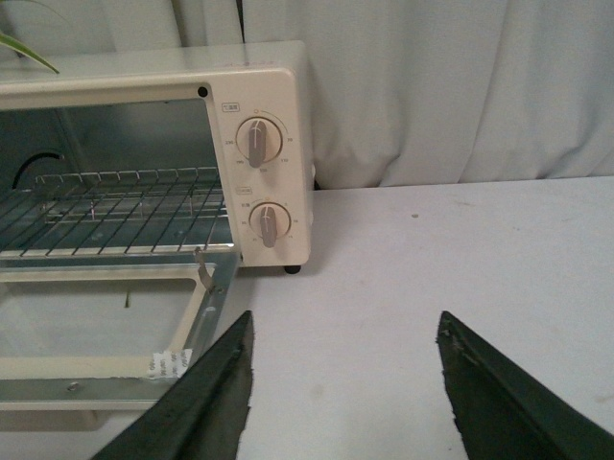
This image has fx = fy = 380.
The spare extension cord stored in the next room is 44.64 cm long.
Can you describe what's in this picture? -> A cream toaster oven with its door open sits on a white surface in front of pale draped fabric, with two dark gripper fingers reaching in from the bottom.
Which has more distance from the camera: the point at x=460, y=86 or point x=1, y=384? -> the point at x=460, y=86
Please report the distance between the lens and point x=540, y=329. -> 322 millimeters
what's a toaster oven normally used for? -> Toasting, baking or reheating food
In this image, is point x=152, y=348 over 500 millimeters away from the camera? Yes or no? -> no
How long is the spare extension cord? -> The spare extension cord is 44.64 cm long.
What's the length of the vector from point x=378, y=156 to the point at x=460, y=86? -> 131 millimeters
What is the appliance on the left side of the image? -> It's a cream-colored toaster oven with its door hanging open.
